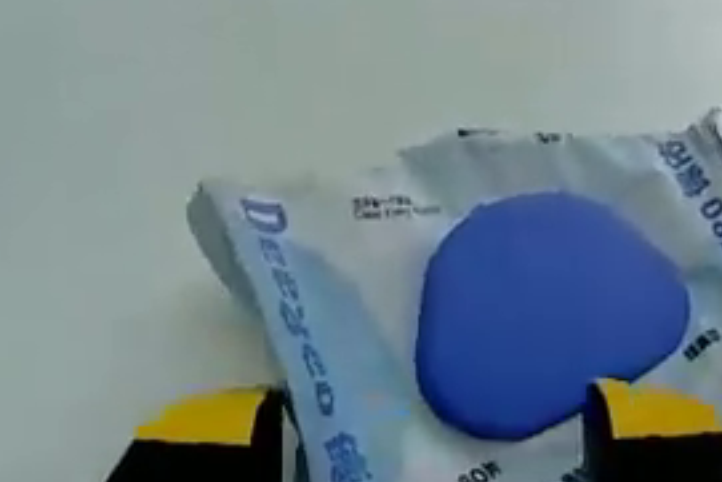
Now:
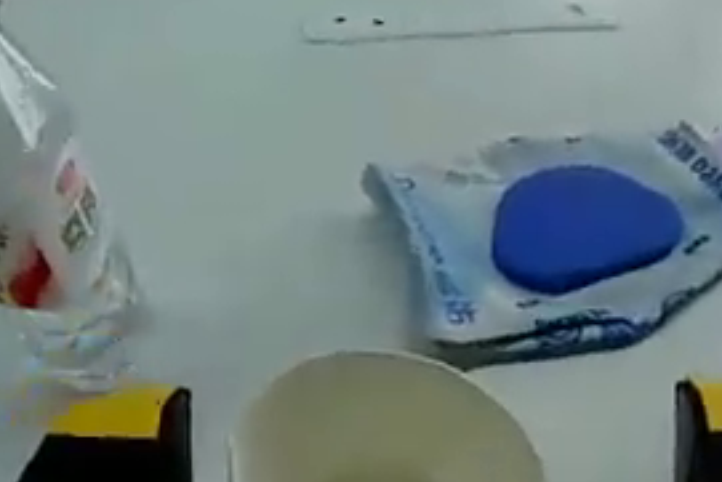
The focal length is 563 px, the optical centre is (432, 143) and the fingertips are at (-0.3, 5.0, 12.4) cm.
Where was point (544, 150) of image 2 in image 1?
[508, 158]
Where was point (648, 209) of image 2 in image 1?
[646, 281]
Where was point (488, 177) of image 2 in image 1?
[418, 202]
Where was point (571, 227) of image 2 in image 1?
[540, 316]
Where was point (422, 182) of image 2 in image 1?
[304, 216]
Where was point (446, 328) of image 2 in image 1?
out of view
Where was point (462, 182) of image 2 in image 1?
[375, 214]
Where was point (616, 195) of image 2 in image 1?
[603, 251]
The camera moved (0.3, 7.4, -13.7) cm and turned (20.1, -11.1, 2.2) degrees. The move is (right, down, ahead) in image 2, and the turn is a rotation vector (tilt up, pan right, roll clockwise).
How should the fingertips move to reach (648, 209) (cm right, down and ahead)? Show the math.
Match in image 1: (646, 281)
Lens distortion: large, but it has little effect on this depth
Corrected for the turn = (646, 281) rotated by (-20.1, 11.1, -2.2) degrees = (850, 540)
Parallax in y = 540 - 209 = 331 px
Pixels from centre = 540 - 143 = 397 px
Depth = (focal length · move down - pixels from centre · move ahead) / parallax = (563 · 7.4 - 397 · (-13.7)) / 331 = (4166.2 - (-5438.9)) / 331 = 9605.1 / 331 = 29.0 cm
Right of the camera ≈ 11.8 cm
Down from the camera ≈ 3.6 cm
From the fingertips = (right, down, depth) - fingertips = (11.8, 3.6, 29.0) - (-0.3, 5.0, 12.4) = (12.1, -1.4, 16.6) cm
If I closed now, would that point be between the fingertips? no
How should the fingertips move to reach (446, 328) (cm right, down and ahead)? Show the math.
Match in image 1: out of view, so can't triangulate
Estimated depth ≈ 21.7 cm
Right of the camera ≈ 0.6 cm
Down from the camera ≈ 7.4 cm
From the fingertips = (right, down, depth) - fingertips = (0.6, 7.4, 21.7) - (-0.3, 5.0, 12.4) = (0.9, 2.4, 9.3) cm
If I closed now, would that point be between the fingertips? no
